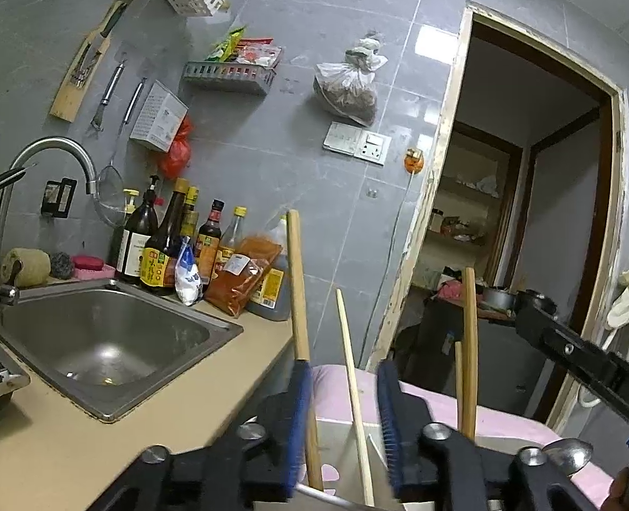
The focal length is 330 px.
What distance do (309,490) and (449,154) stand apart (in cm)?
237.2

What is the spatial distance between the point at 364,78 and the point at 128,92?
59.7 centimetres

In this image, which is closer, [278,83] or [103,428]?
[103,428]

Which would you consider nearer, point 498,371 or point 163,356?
point 163,356

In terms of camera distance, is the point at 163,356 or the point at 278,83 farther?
the point at 278,83

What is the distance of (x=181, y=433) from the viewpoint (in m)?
0.251

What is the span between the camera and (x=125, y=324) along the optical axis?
1.984ft

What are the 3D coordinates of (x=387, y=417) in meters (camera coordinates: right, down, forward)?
(0.021, 0.047, 0.085)

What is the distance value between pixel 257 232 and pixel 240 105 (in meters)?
0.392

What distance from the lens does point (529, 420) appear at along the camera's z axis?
46.4 cm

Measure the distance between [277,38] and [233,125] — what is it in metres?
0.338

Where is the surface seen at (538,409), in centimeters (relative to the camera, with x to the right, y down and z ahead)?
(81.8, 55.0, 87.9)

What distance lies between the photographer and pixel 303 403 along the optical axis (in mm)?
98

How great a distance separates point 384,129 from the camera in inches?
32.83

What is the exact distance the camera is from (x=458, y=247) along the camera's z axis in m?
2.072

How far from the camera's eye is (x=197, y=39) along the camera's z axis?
0.775 meters

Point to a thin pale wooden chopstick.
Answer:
[353, 395]

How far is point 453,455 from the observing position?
0.060 metres
